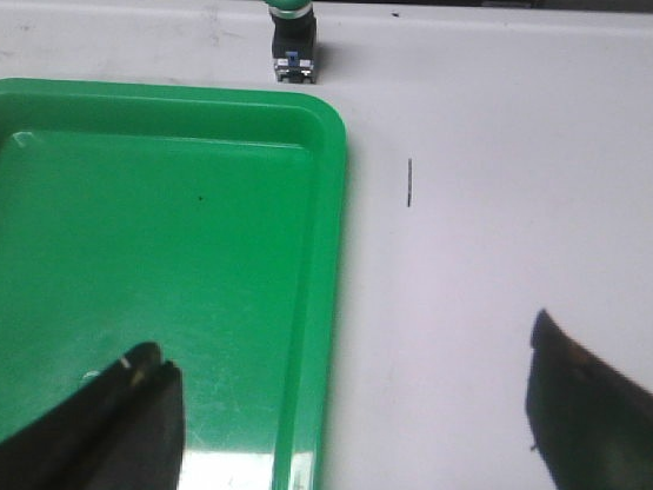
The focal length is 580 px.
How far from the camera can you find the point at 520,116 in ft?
1.33

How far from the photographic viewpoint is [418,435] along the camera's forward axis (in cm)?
31.4

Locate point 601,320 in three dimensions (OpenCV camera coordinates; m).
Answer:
(0.160, 0.044, 0.339)

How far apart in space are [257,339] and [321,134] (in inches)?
5.33

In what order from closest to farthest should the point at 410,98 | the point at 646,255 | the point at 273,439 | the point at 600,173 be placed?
the point at 273,439
the point at 646,255
the point at 600,173
the point at 410,98

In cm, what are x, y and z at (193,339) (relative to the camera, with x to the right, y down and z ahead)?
(-7.6, 5.4, 33.8)

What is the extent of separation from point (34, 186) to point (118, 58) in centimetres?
12.0

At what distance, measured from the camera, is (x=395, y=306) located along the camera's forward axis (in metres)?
0.35

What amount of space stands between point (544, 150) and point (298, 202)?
17.2cm

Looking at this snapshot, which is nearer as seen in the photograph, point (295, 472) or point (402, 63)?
point (295, 472)

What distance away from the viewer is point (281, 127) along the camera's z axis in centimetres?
38.6

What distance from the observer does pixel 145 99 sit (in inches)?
15.00

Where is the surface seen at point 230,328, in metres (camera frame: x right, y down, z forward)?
(-0.056, 0.048, 0.341)

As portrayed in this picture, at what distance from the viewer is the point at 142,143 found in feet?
1.32

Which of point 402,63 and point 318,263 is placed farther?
point 402,63

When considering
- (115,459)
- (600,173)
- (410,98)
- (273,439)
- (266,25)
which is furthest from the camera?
(266,25)

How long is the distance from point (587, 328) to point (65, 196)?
0.34 meters

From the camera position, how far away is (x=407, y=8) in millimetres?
454

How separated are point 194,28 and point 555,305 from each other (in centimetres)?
33.2

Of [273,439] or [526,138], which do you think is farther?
[526,138]

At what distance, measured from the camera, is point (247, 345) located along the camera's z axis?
1.101 feet

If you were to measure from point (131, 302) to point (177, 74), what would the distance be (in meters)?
0.18

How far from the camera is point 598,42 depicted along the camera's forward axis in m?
0.43
